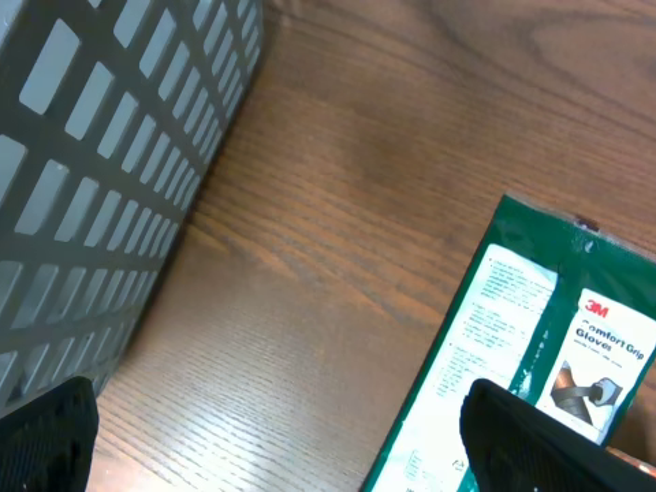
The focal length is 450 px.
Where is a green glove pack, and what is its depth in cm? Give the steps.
Location: (562, 315)
Opposite edges: (436, 336), (617, 424)
Apparent span = √((617 - 436)² + (424 - 336)²) = 201 px
Physical span ≈ 13.4 cm
Distance = focal length × physical span / apparent span = 450 × 13.4 / 201 = 30.0 cm
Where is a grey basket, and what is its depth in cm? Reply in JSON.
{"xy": [28, 178], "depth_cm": 13.3}
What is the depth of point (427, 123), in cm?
34.8
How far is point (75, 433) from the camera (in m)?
0.09
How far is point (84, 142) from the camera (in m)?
0.15
